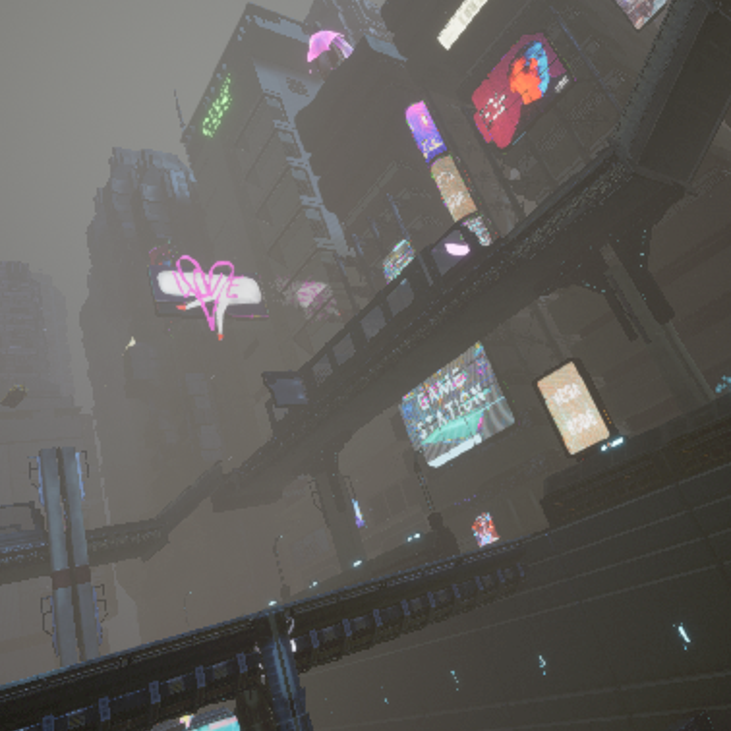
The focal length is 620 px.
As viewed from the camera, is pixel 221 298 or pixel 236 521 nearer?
pixel 221 298

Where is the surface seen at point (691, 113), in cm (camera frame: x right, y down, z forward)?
(1304, -1024, 2496)

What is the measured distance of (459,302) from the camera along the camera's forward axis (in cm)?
3157

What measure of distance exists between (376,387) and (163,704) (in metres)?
23.2

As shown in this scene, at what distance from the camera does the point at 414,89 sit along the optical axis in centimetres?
5342

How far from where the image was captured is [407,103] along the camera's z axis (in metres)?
50.4

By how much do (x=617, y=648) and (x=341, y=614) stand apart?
37.3 feet

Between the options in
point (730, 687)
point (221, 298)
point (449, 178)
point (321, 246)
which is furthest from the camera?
point (221, 298)

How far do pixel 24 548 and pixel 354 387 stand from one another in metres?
23.0

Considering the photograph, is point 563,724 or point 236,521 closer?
point 563,724

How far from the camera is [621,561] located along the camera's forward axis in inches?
969

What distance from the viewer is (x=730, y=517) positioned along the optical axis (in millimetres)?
21536

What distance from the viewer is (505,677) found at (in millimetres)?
29193

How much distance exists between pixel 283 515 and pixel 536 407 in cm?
3898

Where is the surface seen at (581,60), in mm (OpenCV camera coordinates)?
(13409, -19190, 38349)

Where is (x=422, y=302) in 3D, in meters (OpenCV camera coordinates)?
(2.99, -3.50, 33.31)

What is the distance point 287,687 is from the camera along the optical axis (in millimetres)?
19511

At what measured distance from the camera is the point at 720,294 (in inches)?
1288

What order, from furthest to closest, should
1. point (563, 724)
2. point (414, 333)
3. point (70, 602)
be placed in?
point (70, 602) > point (414, 333) > point (563, 724)

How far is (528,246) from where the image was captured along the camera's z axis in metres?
28.4

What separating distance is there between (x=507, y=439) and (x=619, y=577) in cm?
1751

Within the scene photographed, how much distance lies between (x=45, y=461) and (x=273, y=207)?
43577mm

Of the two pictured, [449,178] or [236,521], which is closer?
[449,178]
